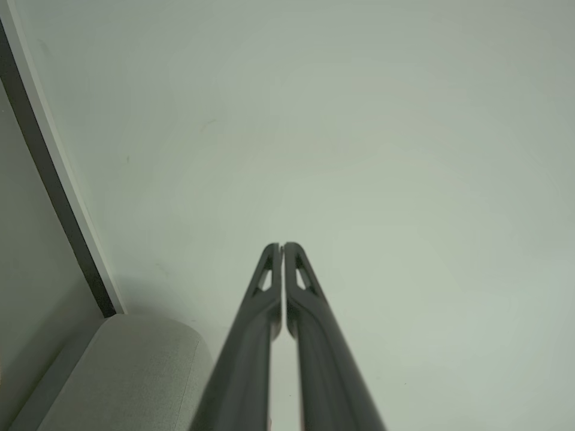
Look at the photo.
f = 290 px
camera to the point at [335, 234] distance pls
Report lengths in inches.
27.3
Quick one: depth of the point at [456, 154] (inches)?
23.6
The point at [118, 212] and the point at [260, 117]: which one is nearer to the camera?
point at [260, 117]
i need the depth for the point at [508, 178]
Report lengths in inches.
24.7
